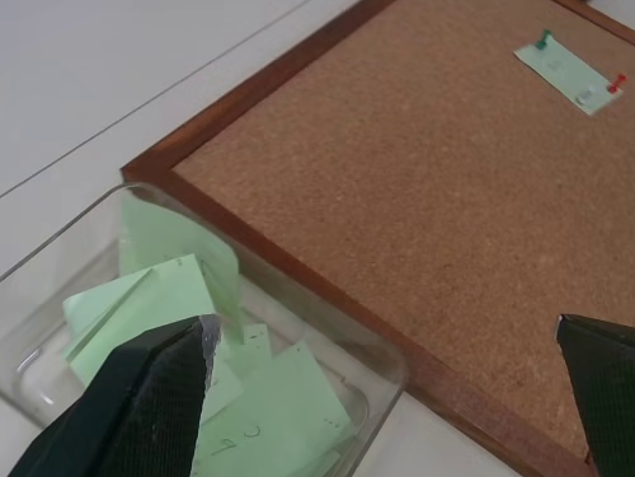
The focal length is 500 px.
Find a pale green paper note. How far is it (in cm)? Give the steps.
Location: (561, 68)
Opposite edges: (532, 45), (606, 104)
Size in the image = sqrt((606 - 532)^2 + (104 - 45)^2) = 95 px
True size ≈ 7.3 cm
Depth = focal length * true size / size in the image = 500 * 7.3 / 95 = 38.4 cm
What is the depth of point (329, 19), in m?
0.368
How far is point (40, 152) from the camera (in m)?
0.272
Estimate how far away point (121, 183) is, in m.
0.270
